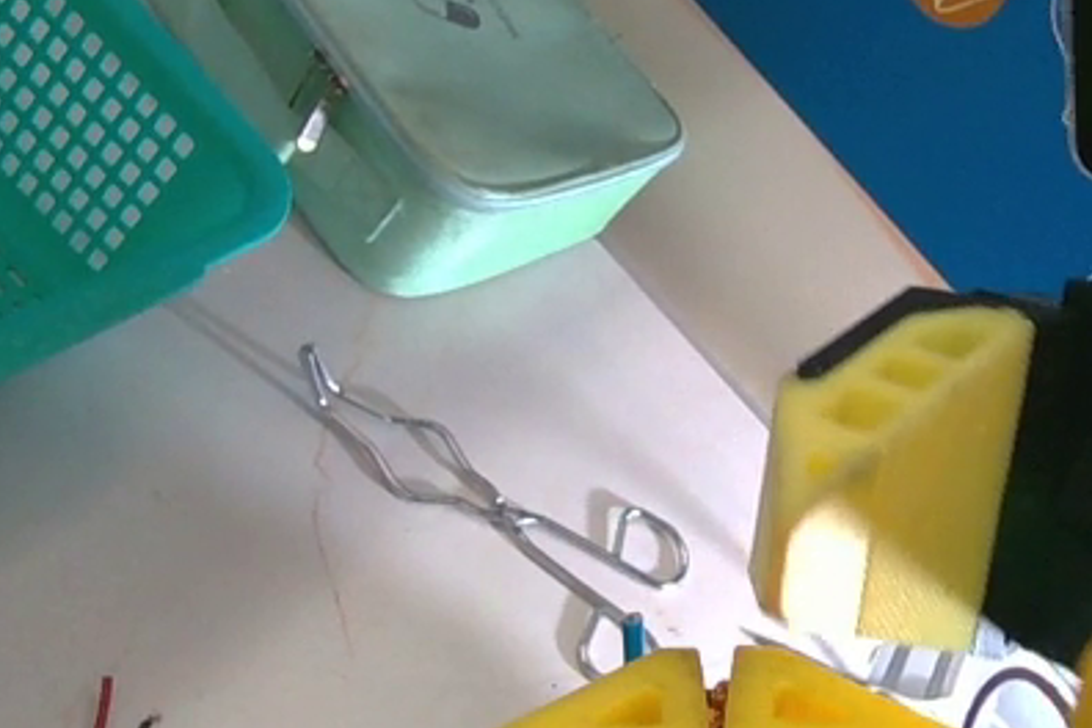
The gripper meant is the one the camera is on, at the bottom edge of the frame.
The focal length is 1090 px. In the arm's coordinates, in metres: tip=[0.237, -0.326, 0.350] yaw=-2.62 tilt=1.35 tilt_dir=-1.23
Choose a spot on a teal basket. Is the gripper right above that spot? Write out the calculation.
Teal basket: pixel (53, 172)
Spot straight below the gripper: below the image
Gap right in the image ≈ -0.113 m
Gap up in the image ≈ 0.314 m
Image right, in the arm's axes = (cos(yaw), sin(yaw)) = (cos(-2.62), sin(-2.62)) = (-0.867, -0.498)
Image up, in the arm's axes = (-sin(yaw), cos(yaw)) = (0.498, -0.867)
Move = gap right * image right + gap up * image up = -0.113 * (-0.867, -0.498) + 0.314 * (0.498, -0.867) = (0.254, -0.216) m
Target = tip + move = (0.237, -0.326) + (0.254, -0.216) = (0.491, -0.542) m
Length of the move = sqrt(0.254^2 + (-0.216)^2) = 0.333 m
Lined up (within 0.02 m)? 0.333 >= 0.02, so no
